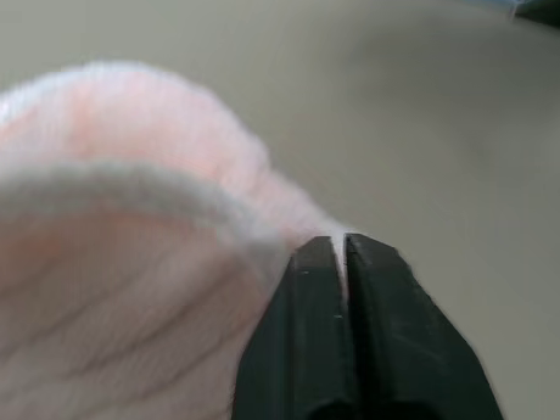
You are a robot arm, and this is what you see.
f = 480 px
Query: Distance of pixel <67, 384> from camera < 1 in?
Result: No.
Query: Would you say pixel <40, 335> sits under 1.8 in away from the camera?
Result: No.
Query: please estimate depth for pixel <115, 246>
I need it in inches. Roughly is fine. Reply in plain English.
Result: In camera coordinates, pixel <115, 246> has a depth of 4 in.
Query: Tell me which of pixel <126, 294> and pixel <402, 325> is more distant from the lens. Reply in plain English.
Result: Of the two, pixel <126, 294> and pixel <402, 325>, the farther is pixel <126, 294>.
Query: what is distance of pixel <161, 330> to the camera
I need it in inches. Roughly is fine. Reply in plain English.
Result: Pixel <161, 330> has a depth from the camera of 4 in.
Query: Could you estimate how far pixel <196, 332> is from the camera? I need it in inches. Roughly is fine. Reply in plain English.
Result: The estimated depth of pixel <196, 332> from the camera is 4 in.
